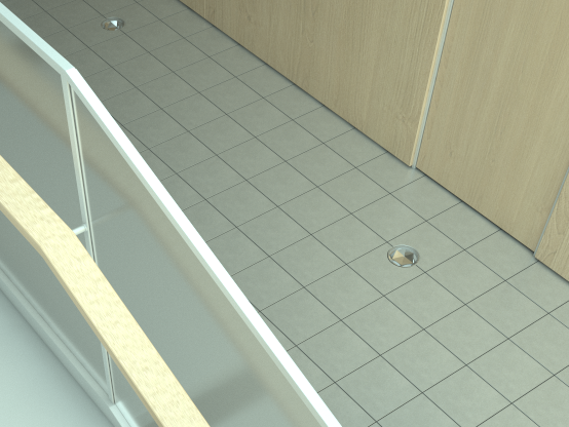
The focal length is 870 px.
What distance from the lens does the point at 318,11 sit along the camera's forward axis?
6226 mm

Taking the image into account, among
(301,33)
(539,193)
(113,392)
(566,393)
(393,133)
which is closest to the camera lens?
(113,392)

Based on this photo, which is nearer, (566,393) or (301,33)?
(566,393)

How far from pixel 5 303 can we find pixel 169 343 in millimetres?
1088

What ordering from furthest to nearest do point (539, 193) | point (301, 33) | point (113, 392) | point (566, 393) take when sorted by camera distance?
point (301, 33), point (539, 193), point (566, 393), point (113, 392)

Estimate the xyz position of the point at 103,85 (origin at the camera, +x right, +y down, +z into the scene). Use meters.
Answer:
(-1.30, -0.89, 6.61)

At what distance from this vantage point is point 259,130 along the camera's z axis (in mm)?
6276

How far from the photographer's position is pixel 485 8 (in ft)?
17.1

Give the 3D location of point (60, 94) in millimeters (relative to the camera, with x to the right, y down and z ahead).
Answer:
(-445, -229, 1814)

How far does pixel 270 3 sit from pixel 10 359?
4472 mm

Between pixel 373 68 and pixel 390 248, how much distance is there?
4.00 feet

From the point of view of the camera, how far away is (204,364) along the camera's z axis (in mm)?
1763

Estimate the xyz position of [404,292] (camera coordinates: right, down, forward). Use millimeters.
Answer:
(685, 453, 5162)

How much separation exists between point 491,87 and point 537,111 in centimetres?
32

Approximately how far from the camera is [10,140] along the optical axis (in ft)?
7.11

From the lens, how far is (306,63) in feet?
21.3

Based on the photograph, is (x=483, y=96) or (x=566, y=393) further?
(x=483, y=96)

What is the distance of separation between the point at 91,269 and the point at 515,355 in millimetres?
3516

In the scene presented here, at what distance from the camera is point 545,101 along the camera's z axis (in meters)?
5.07

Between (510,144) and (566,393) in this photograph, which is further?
(510,144)

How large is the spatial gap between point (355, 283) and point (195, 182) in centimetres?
132

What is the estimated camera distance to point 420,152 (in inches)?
234

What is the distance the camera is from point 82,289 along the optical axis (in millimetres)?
1760
